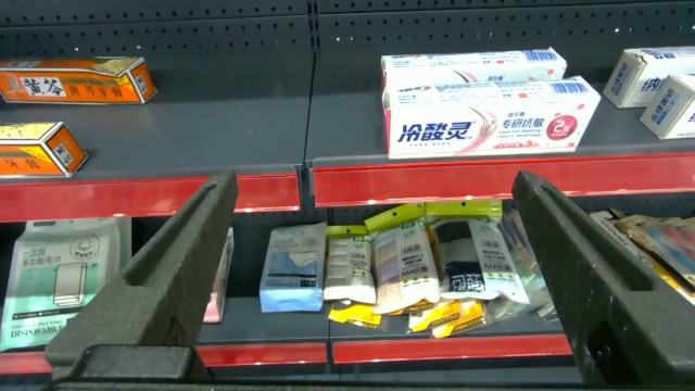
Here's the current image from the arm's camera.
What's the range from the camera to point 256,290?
72.4 cm.
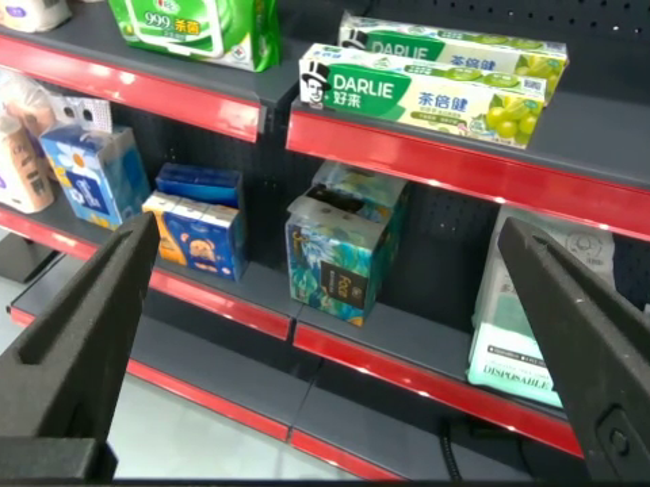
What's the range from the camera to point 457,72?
38.5 cm.
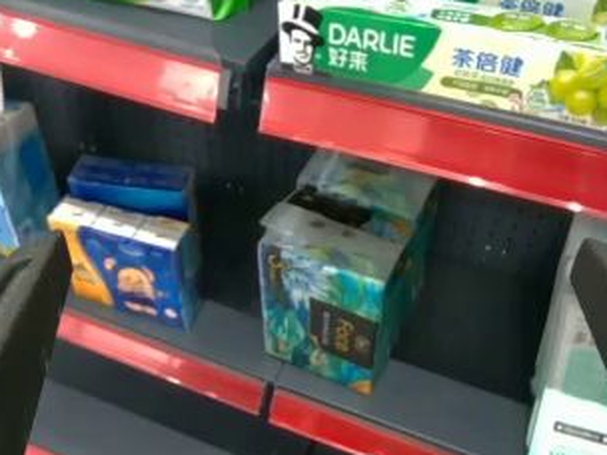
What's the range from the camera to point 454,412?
66.6 cm.
